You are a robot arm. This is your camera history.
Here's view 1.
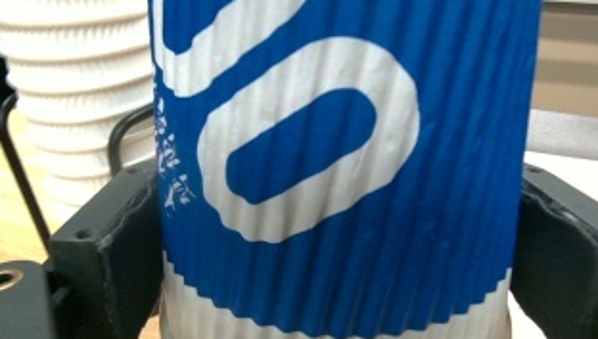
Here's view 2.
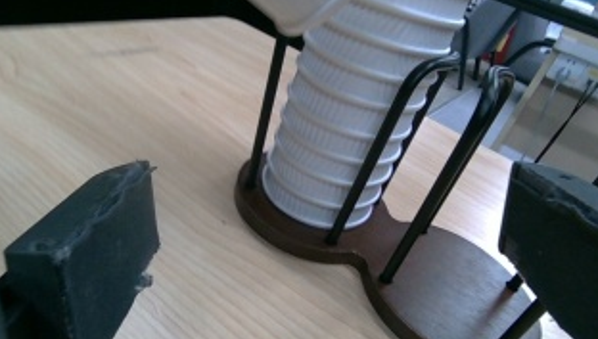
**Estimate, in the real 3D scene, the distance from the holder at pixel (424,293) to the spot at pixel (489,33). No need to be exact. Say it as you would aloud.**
Three hundred forty-five centimetres

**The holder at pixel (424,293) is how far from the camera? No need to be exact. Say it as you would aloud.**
Twenty-four centimetres

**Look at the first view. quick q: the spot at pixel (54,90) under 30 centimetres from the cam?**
Yep

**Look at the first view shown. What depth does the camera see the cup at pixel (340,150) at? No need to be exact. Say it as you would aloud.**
Six centimetres

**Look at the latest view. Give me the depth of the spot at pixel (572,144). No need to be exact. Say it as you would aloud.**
One hundred thirty-six centimetres

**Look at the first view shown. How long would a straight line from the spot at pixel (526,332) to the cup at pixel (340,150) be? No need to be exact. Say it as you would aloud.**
Twenty-six centimetres

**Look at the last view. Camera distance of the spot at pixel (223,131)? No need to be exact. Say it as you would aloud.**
Thirty-four centimetres

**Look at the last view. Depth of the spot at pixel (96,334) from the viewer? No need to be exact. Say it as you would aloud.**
Seven centimetres

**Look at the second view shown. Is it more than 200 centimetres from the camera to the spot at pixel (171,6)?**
Nope

